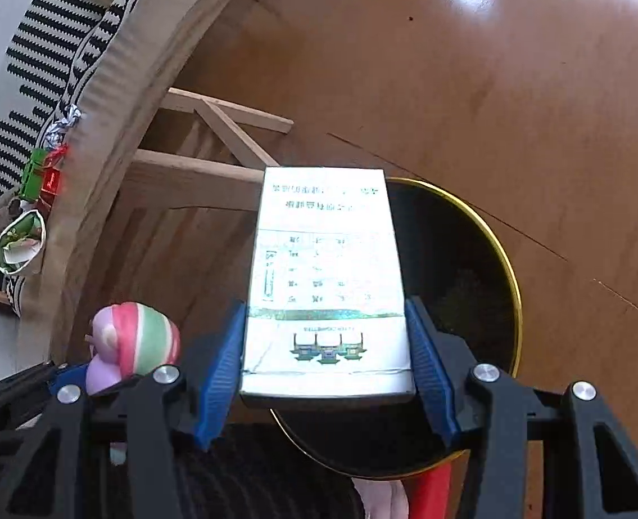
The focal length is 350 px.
(1) Figure out whether the surface at [201, 447] or the toy near [134, 341] is nearer the camera.
Options: the toy near [134, 341] | the surface at [201, 447]
Solution: the surface at [201, 447]
(2) Give me the direct distance from the surface at [201, 447] to the toy near [134, 341].
Options: 45mm | 9mm | 20mm | 98mm
Solution: 98mm
(3) Using depth, how far is the surface at [528, 143] from the surface at [135, 62]?
Options: 5223mm | 1137mm | 530mm | 2437mm
Solution: 530mm
(4) What's the camera's distance to the surface at [528, 143]?
Options: 446mm | 759mm
Solution: 446mm
(5) Compute the depth of the surface at [602, 374] in camera coordinates.
Options: 178mm | 336mm | 94mm | 50mm
Solution: 336mm
(6) How far away does the surface at [496, 168] sit from the point where this was shot?
Options: 236mm | 477mm
Solution: 477mm
(7) The surface at [135, 62] — depth?
Options: 355mm | 218mm
Solution: 218mm
